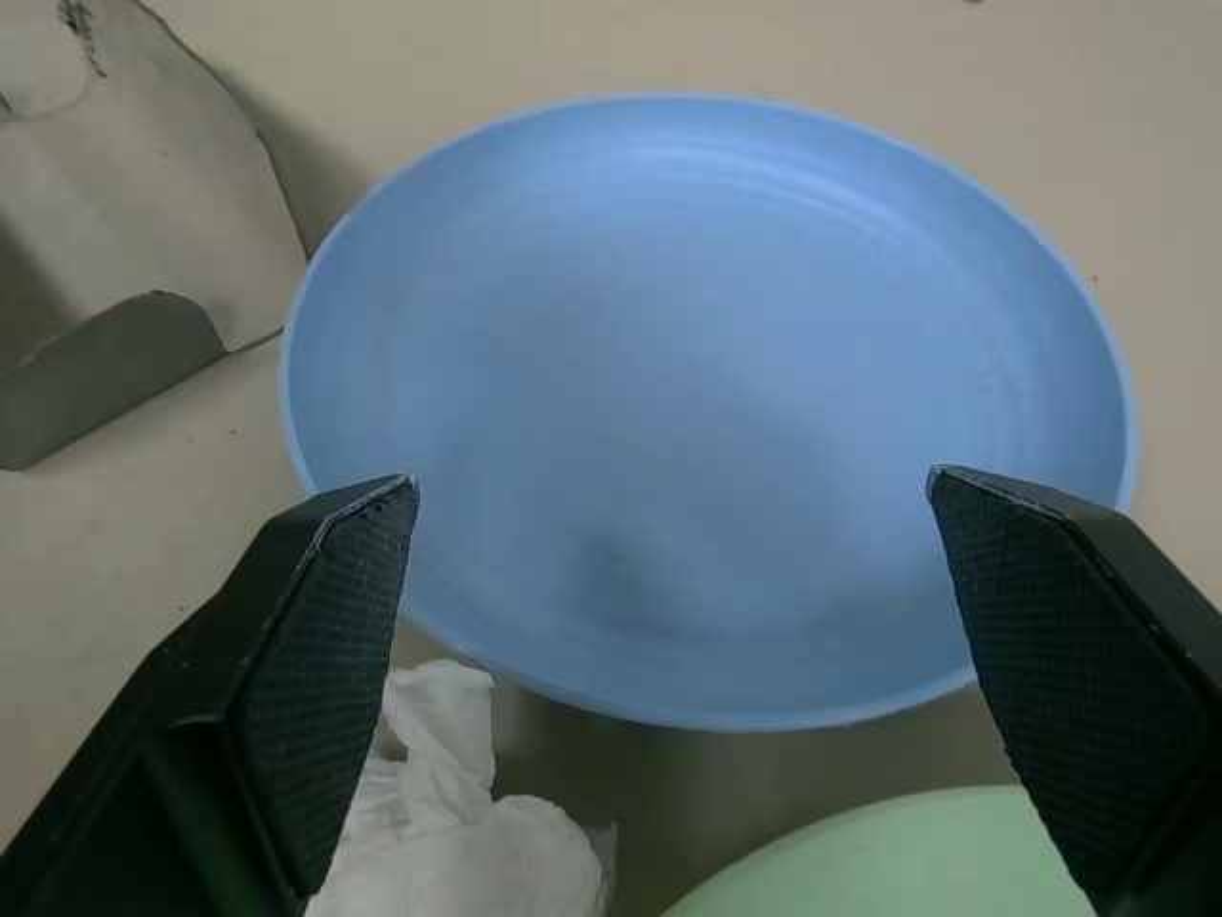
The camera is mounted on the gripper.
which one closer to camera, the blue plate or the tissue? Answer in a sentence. It looks like the tissue is nearer.
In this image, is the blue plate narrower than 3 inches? No.
